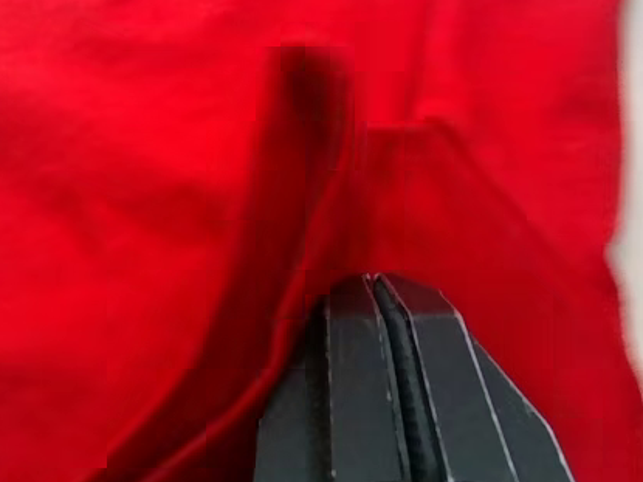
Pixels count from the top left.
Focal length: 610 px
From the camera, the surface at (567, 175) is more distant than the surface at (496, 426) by 6 centimeters.
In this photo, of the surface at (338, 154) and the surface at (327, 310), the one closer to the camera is the surface at (327, 310).
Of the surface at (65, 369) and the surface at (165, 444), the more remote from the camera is the surface at (65, 369).
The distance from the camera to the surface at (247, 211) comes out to 10 centimeters.
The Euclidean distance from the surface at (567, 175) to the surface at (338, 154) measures 5 centimeters.
